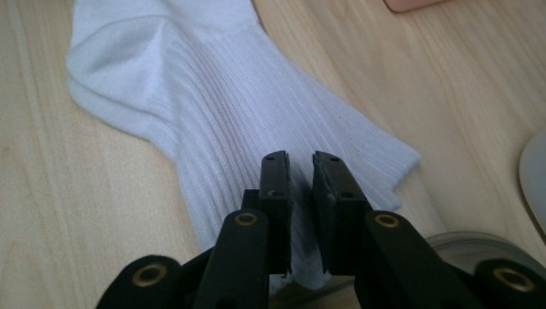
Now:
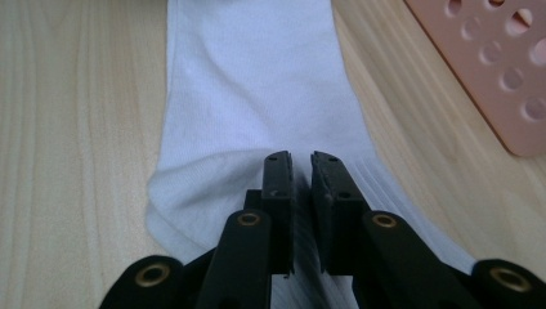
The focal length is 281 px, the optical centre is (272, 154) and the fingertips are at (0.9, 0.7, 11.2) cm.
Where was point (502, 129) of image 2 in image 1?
out of view
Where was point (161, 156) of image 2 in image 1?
[73, 32]
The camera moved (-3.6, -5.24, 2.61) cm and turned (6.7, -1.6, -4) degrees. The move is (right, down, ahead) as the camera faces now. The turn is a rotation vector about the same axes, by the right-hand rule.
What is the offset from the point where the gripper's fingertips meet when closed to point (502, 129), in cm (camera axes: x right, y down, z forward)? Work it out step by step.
Same point in image 1: out of view, so can't triangulate
Depth by eye ≈ 12.3 cm
Right of the camera = (x - centre x) × depth / focal length = (502 - 272) × 12.3 / 281 = 10.1 cm
Down from the camera = (y - centre y) × depth / focal length = (129 - 154) × 12.3 / 281 = -1.1 cm
Offset = (right, down, depth) - fingertips = (10.1, -1.1, 12.3) - (0.9, 0.7, 11.2) = (9.2, -1.8, 1.1) cm
Between the fingers? no
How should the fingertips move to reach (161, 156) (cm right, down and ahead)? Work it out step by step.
Same point in image 1: (73, 32)
Lens distortion: small
Without the rotation = (73, 32) rotated by (-6.7, 1.6, 4) degrees = (100, 59)
Disparity in y = 59 - 156 = -97 px
Pixels from centre = 59 - 154 = -95 px
Depth = (focal length × move down - pixels from centre × move ahead) / disparity = (281 × (-5.24) - (-95) × 2.61) / (-97) = (-1472.44 - (-247.95)) / (-97) = -1224.49 / (-97) = 12.6 cm
Right of the camera = (x - centre x) × depth / focal length = (161 - 272) × 12.6 / 281 = -5.0 cm
Down from the camera = (y - centre y) × depth / focal length = (156 - 154) × 12.6 / 281 = 0.1 cm
Offset = (right, down, depth) - fingertips = (-5.0, 0.1, 12.6) - (0.9, 0.7, 11.2) = (-5.9, -0.6, 1.4) cm
Between the fingers? no
